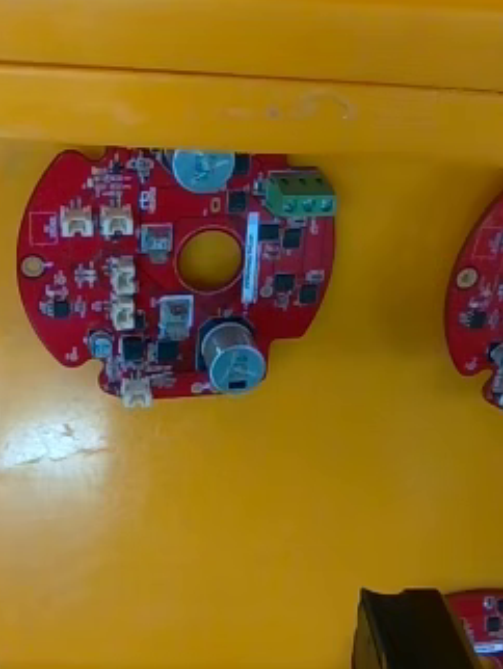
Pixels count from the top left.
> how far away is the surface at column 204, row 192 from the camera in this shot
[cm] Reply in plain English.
The z-distance from the camera to the surface at column 204, row 192 is 22.2 cm.
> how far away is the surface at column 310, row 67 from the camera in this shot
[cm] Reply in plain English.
The z-distance from the camera to the surface at column 310, row 67 is 15.3 cm.
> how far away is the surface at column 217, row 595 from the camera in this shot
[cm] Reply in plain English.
The z-distance from the camera to the surface at column 217, row 595 is 31.3 cm.
